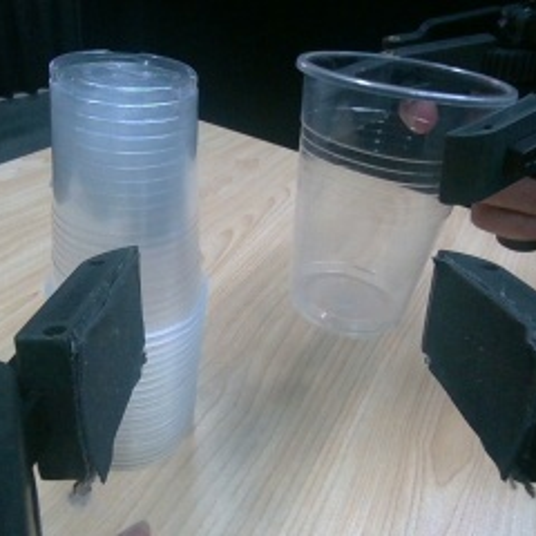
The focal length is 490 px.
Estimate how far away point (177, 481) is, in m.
0.242
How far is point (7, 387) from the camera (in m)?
0.066
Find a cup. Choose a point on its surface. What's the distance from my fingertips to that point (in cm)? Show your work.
Where the fingertips would meet: at (282, 300), depth ≈ 11.4 cm
Cup: at (385, 103), depth ≈ 14.5 cm
Forward = object depth − fingertip depth = 14.5 − 11.4 = 3.1 cm
Right of the fingertips ≈ 3.4 cm
Down from the fingertips ≈ -5.7 cm
Total distance = √(forward² + right² + down²) = √(3.1² + 3.4² + (-5.7)²) = 7.3 cm
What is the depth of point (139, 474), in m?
0.242
